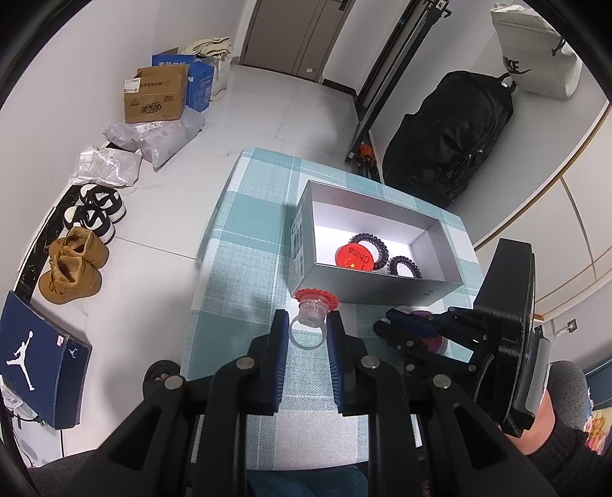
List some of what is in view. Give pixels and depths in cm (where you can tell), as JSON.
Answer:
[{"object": "big black bag", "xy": [451, 141], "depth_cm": 40.8}, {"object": "blue shoe box", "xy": [34, 359]}, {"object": "checked cloth", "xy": [244, 244], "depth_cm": 23.3}, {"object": "white tile floor", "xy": [314, 114], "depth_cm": 141.2}, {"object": "door", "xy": [301, 34]}]

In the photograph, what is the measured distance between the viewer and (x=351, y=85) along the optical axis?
1.90 m

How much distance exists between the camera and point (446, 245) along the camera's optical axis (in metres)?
0.25

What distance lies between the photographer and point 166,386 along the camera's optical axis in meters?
0.06

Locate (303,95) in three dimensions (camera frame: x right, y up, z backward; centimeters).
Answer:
(-1.7, 134.5, -157.9)

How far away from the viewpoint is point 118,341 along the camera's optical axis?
0.46 m

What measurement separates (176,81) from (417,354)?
3.548 feet

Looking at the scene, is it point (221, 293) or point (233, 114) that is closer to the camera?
point (221, 293)

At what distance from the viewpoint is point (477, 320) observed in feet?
0.59

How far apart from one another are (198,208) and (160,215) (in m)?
0.14

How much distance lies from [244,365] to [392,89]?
111.4cm

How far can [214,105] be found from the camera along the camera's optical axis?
113.3 centimetres

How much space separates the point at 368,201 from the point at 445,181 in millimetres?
386

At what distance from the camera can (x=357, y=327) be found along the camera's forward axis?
226mm

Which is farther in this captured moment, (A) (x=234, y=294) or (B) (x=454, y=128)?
(B) (x=454, y=128)

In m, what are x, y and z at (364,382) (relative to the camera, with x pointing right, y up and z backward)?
(0.020, -0.042, -0.071)

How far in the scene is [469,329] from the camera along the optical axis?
0.17 meters

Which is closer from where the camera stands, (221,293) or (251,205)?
(221,293)
